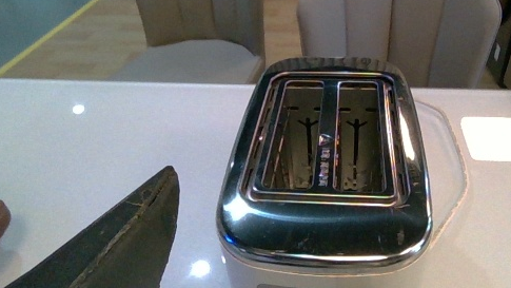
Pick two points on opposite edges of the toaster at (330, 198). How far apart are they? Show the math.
Physical size ≈ 15.0 cm
Edge pixels: (219, 198), (430, 198)
Size in the image = 430 - 219 = 211 px
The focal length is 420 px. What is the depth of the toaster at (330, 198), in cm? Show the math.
Depth = focal length · physical size / size in the image = 420 · 15.0 / 211 = 29.9 cm
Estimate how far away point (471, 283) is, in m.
0.44
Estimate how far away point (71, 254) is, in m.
0.07
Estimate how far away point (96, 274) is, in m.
0.07
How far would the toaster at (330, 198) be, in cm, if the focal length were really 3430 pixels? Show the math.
Depth = focal length · physical size / size in the image = 3430 · 15.0 / 211 = 243.8 cm
